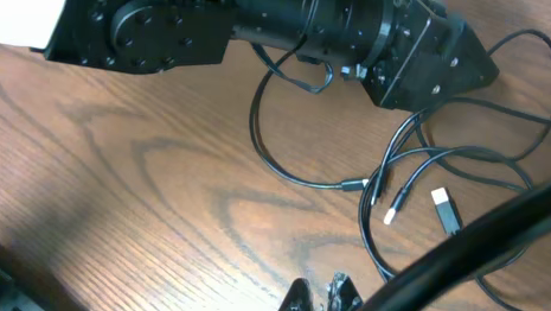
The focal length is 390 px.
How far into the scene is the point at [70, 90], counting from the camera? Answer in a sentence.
Relative to the camera, the point at [70, 90] sits at a depth of 47.9cm.
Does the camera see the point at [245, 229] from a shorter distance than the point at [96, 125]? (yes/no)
yes
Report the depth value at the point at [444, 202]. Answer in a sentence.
The range from the camera to the point at [444, 202] is 33.4cm.
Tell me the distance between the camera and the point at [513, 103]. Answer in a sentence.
Seen from the camera, the point at [513, 103] lies at a depth of 35.7cm.
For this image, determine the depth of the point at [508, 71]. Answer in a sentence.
The distance from the camera to the point at [508, 71] is 37.1cm.
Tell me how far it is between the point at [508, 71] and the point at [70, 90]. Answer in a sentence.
The real-world distance between the point at [508, 71] and the point at [70, 90] is approximately 48.8cm.
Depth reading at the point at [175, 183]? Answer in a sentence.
Along the camera's viewing axis, the point at [175, 183] is 40.4cm out.
